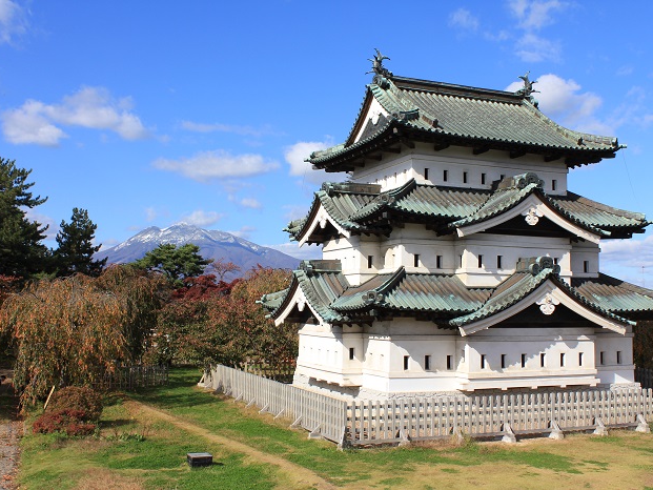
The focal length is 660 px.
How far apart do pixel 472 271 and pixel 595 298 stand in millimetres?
5021

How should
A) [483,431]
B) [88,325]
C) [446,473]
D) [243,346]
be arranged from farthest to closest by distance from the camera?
[243,346], [88,325], [483,431], [446,473]

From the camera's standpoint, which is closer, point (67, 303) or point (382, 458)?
point (382, 458)

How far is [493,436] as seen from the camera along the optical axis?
19.8 meters

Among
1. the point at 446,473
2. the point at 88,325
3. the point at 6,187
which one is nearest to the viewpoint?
the point at 446,473

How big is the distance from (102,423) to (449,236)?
541 inches

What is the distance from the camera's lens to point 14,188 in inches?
2077

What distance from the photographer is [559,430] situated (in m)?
20.3

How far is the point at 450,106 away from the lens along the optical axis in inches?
1027

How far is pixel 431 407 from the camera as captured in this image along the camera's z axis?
19.2 m

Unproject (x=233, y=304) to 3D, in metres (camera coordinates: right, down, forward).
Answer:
(-4.80, 3.09, 34.51)

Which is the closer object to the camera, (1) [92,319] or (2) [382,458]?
(2) [382,458]

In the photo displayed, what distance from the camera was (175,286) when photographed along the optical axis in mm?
66629

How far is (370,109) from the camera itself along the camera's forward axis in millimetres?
26423

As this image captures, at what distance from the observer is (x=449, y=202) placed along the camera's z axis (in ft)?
75.1

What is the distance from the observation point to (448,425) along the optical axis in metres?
19.3

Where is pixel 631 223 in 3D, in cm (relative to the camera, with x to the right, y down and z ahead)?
(1143, -81, 2457)

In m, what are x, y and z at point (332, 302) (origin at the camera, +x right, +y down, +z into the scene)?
(0.22, 1.99, 22.95)

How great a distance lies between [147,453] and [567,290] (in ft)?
44.6

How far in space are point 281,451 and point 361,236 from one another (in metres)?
8.39

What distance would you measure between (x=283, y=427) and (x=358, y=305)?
5.01 meters

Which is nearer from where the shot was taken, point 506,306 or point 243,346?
point 506,306

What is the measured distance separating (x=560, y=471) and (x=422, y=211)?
890 centimetres
